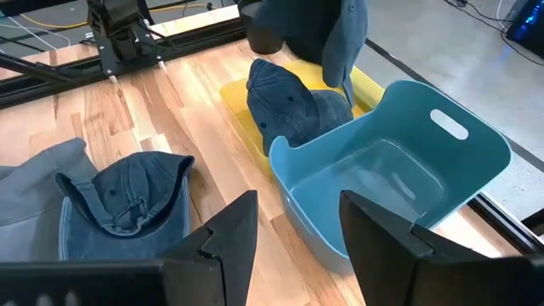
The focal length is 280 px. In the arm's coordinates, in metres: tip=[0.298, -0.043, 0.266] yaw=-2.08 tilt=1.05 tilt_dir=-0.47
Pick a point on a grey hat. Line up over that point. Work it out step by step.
Grey hat: pixel (31, 195)
Going straight down, the gripper lands: below the picture
Offset right in the picture ~ -0.346 m
Offset up in the picture ~ 0.127 m
Picture right, in the arm's axes = (cos(yaw), sin(yaw)) = (cos(-2.08), sin(-2.08)) = (-0.487, -0.873)
Picture up, in the arm's axes = (-sin(yaw), cos(yaw)) = (0.873, -0.487)
Move = offset right * picture right + offset up * picture up = -0.346 * (-0.487, -0.873) + 0.127 * (0.873, -0.487) = (0.279, 0.240) m
Target = tip + move = (0.298, -0.043) + (0.279, 0.240) = (0.577, 0.197) m
Distance to move = sqrt(0.279**2 + 0.240**2) = 0.368 m
Already lined up (within 0.02 m)? 0.368 >= 0.02, so no
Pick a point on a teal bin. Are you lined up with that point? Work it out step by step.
Teal bin: pixel (416, 155)
Going straight down, the gripper lands: below the picture
Offset right in the picture ~ 0.206 m
Offset up in the picture ~ 0.235 m
Picture right, in the arm's axes = (cos(yaw), sin(yaw)) = (cos(-2.08), sin(-2.08)) = (-0.487, -0.873)
Picture up, in the arm's axes = (-sin(yaw), cos(yaw)) = (0.873, -0.487)
Move = offset right * picture right + offset up * picture up = 0.206 * (-0.487, -0.873) + 0.235 * (0.873, -0.487) = (0.105, -0.294) m
Target = tip + move = (0.298, -0.043) + (0.105, -0.294) = (0.403, -0.337) m
Distance to move = sqrt(0.105**2 + (-0.294)**2) = 0.312 m
Lined up (within 0.02 m)? 0.312 >= 0.02, so no
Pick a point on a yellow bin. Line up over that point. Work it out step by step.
Yellow bin: pixel (367, 89)
Going straight down, the gripper lands: below the picture
Offset right in the picture ~ 0.140 m
Offset up in the picture ~ 0.357 m
Picture right, in the arm's axes = (cos(yaw), sin(yaw)) = (cos(-2.08), sin(-2.08)) = (-0.487, -0.873)
Picture up, in the arm's axes = (-sin(yaw), cos(yaw)) = (0.873, -0.487)
Move = offset right * picture right + offset up * picture up = 0.140 * (-0.487, -0.873) + 0.357 * (0.873, -0.487) = (0.243, -0.296) m
Target = tip + move = (0.298, -0.043) + (0.243, -0.296) = (0.541, -0.339) m
Distance to move = sqrt(0.243**2 + (-0.296)**2) = 0.383 m
Already lined up (within 0.02 m)? 0.383 >= 0.02, so no
